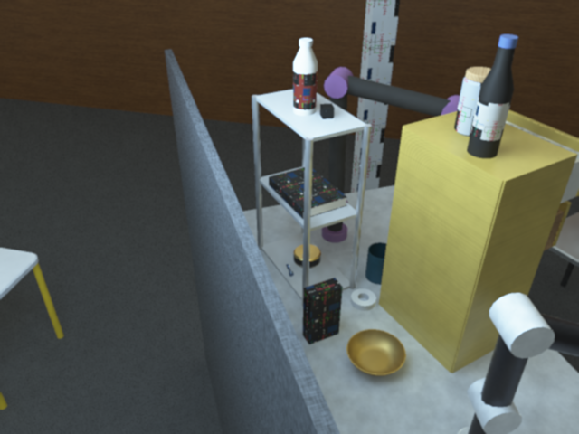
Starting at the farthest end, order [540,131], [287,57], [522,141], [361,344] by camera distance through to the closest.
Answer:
[287,57] > [361,344] > [540,131] > [522,141]

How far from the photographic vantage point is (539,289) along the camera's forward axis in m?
2.600

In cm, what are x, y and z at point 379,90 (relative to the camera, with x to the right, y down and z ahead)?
(24.6, -34.5, 139.9)

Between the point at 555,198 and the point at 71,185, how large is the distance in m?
3.117

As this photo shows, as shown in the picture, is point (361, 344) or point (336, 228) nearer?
point (361, 344)

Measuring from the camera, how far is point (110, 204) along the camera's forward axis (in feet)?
10.661

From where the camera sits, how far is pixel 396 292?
53.63 inches

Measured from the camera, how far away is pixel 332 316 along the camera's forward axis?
131.4 cm

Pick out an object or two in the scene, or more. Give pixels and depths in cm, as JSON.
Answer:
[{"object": "bowl", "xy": [375, 352], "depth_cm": 130.8}, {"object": "book", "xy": [294, 192], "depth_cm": 140.4}]

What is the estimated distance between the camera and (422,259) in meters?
1.228

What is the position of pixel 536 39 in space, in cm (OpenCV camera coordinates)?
(165.5, -118.9, 342.5)

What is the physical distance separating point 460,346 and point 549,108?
3041mm

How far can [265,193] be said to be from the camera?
132.39 inches

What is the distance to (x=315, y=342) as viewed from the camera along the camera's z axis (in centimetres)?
133.7

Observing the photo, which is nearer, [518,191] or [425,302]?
[518,191]

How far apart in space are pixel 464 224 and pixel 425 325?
34.1 cm

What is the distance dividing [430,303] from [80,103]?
4182 mm

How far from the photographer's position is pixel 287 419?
608 millimetres
